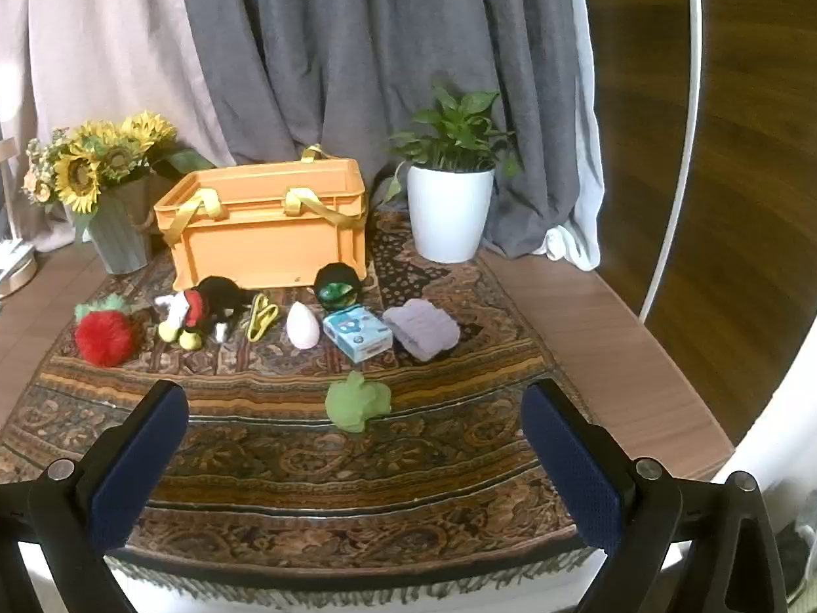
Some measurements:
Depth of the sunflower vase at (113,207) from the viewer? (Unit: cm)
The z-distance from the camera to the sunflower vase at (113,207) is 57.2 cm.
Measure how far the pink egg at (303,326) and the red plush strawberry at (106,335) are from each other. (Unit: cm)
Between the pink egg at (303,326) and the red plush strawberry at (106,335), the distance is 24.4 cm.
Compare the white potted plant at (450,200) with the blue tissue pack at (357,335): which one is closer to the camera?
Looking at the white potted plant at (450,200) and the blue tissue pack at (357,335), the camera sits closer to the blue tissue pack.
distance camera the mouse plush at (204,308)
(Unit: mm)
The z-distance from the camera to the mouse plush at (204,308) is 455 mm.
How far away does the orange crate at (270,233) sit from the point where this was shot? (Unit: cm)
The camera sees the orange crate at (270,233) at a depth of 54.8 cm.
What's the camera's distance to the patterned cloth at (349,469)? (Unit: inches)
The distance from the camera to the patterned cloth at (349,469) is 12.8 in.
